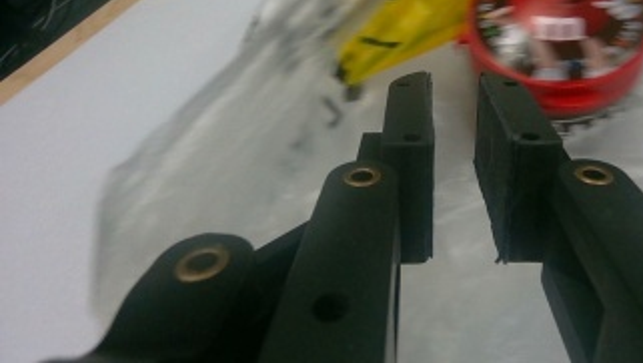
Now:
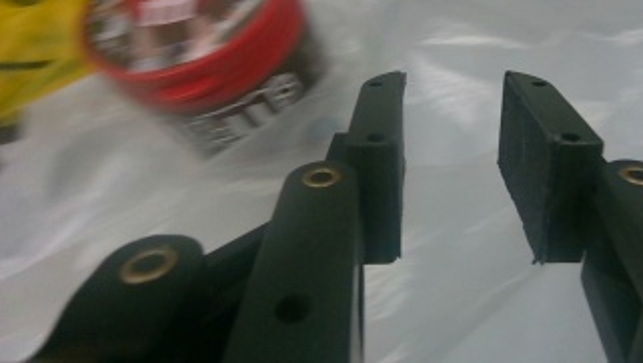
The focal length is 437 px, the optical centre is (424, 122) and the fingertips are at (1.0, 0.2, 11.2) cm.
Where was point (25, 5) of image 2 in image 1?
out of view
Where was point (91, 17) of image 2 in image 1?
[481, 22]
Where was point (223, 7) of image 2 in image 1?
[611, 33]
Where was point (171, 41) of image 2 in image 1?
[568, 57]
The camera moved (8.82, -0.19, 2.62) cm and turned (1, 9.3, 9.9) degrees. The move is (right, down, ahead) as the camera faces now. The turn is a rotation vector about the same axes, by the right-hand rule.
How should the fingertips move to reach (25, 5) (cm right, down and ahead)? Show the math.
In image 1: out of view, so can't triangulate
Estimated depth ≈ 15.5 cm
Right of the camera ≈ -14.3 cm
Down from the camera ≈ -4.2 cm
Offset = (right, down, depth) - fingertips = (-14.3, -4.2, 15.5) - (1.0, 0.2, 11.2) = (-15.3, -4.4, 4.3) cm
Is that point where the fingertips would close? no
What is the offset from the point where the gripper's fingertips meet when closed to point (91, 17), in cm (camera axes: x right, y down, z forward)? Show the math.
In image 1: (481, 22)
Lens distortion: small
With the camera's turn undone = (481, 22) rotated by (-1, -9.3, -9.9) degrees = (393, 28)
Parallax in x = 393 - 91 = 302 px
Pixels from centre = 393 - 424 = -31 px
Depth = (focal length * move right - pixels from centre * move ahead) / parallax = (437 * 8.82 - (-31) * 2.62) / 302 = (3854.34 - (-81.22)) / 302 = 3935.56 / 302 = 13.0 cm
Right of the camera ≈ -10.1 cm
Down from the camera ≈ -3.2 cm
Offset = (right, down, depth) - fingertips = (-10.1, -3.2, 13.0) - (1.0, 0.2, 11.2) = (-11.1, -3.4, 1.8) cm
Is that point where the fingertips would close? no
